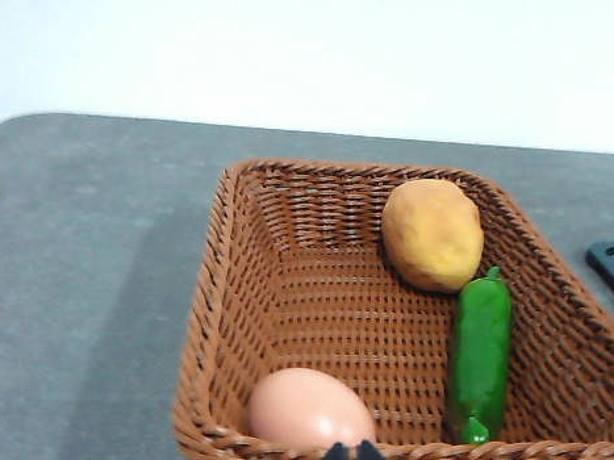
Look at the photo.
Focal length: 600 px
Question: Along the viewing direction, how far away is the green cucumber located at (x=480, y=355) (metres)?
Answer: 0.30 m

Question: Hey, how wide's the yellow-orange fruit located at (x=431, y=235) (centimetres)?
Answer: 7 cm

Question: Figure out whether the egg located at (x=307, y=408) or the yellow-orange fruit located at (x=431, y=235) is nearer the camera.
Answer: The egg

